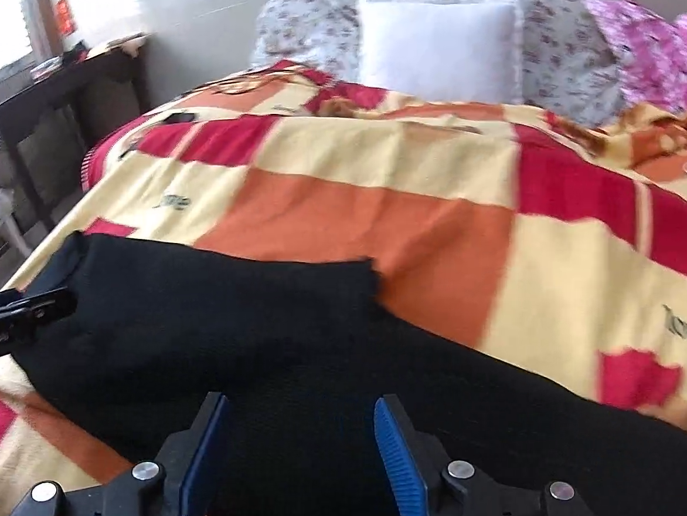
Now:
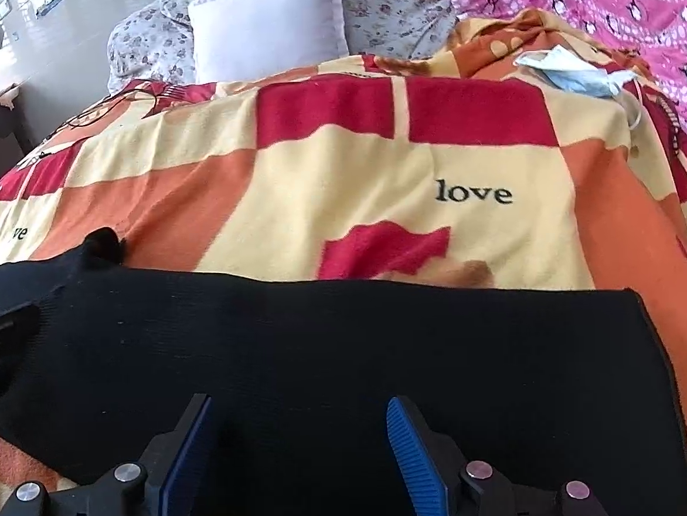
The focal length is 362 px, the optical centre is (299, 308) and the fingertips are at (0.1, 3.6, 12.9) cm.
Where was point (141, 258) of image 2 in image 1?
[405, 306]
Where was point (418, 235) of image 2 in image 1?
[663, 367]
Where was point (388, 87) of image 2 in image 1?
[634, 191]
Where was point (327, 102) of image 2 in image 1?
[593, 192]
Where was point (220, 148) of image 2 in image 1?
[473, 194]
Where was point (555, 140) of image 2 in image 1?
out of view
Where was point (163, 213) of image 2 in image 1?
[421, 254]
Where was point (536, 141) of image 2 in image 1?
out of view
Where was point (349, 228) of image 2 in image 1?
[619, 346]
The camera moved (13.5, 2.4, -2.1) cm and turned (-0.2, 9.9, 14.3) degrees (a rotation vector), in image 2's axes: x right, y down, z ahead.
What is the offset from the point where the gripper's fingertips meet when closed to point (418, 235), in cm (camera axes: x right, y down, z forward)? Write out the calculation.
Same point in image 1: (663, 367)
Lens distortion: too large to triangulate
Estimated depth ≈ 18.9 cm
Right of the camera ≈ 6.6 cm
Down from the camera ≈ -4.0 cm
Offset = (right, down, depth) - fingertips = (6.6, -4.0, 18.9) - (0.1, 3.6, 12.9) = (6.5, -7.6, 6.0) cm
Would the fingertips close on that exact spot? no
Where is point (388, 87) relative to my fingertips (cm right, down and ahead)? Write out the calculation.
Same point in image 1: (634, 191)
Lens distortion: too large to triangulate
Estimated depth ≈ 24.7 cm
Right of the camera ≈ 7.2 cm
Down from the camera ≈ -17.9 cm
Offset = (right, down, depth) - fingertips = (7.2, -17.9, 24.7) - (0.1, 3.6, 12.9) = (7.1, -21.5, 11.8) cm
Would the fingertips close on that exact spot? no
